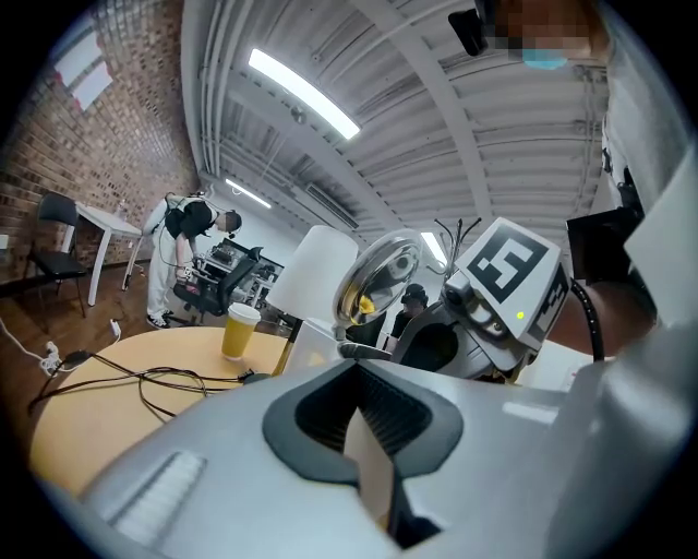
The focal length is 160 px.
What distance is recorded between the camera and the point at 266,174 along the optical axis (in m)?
2.67

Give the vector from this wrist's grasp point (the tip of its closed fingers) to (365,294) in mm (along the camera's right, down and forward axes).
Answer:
(5, -39, 43)

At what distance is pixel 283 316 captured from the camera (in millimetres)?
2528

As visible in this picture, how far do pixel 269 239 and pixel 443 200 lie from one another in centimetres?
440.4

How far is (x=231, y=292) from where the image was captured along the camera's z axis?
147.6 centimetres

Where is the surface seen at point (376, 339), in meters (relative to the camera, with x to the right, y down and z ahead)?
(0.175, 0.427, 1.116)

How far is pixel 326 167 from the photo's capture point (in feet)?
7.02

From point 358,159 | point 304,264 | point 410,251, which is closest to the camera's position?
point 410,251

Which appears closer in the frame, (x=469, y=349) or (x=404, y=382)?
(x=404, y=382)

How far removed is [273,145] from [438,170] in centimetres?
271.9

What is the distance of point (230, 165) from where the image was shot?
3043mm

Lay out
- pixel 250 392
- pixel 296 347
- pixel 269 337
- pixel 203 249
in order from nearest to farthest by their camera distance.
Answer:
pixel 250 392, pixel 296 347, pixel 269 337, pixel 203 249

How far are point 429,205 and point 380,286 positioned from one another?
2.95m

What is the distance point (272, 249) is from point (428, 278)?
172.78 inches

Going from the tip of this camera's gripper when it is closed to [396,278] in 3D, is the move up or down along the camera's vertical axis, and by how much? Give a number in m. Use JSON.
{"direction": "up", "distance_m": 0.053}

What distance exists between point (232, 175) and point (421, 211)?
4759mm

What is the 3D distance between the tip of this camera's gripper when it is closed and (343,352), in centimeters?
7.2

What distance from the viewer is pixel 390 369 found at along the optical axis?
87 millimetres

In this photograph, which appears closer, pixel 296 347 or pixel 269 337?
pixel 296 347

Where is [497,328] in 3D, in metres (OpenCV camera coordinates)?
(0.108, 0.037, 0.096)

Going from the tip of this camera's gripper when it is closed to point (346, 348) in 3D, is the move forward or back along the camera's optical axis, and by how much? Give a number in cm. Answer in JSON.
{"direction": "forward", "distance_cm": 6.6}

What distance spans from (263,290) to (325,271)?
13.944 feet

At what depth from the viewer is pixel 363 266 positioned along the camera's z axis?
0.458ft

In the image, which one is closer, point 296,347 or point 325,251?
point 296,347

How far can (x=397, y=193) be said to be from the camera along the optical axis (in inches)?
100.95

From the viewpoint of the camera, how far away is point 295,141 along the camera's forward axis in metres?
1.75

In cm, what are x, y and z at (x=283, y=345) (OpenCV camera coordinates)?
(-28.7, 28.0, 63.1)
